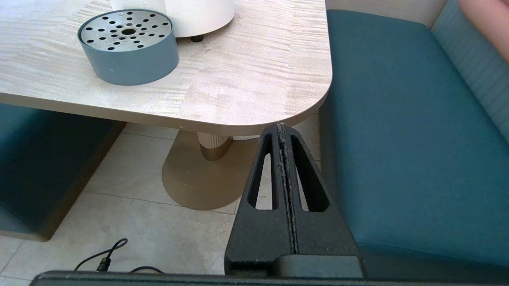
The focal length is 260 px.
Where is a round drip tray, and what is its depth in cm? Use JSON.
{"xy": [126, 37], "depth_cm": 35.1}
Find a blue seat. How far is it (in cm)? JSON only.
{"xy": [55, 143], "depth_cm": 81.2}
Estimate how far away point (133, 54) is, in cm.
33.8
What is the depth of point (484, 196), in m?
0.559
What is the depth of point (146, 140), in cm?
112.0
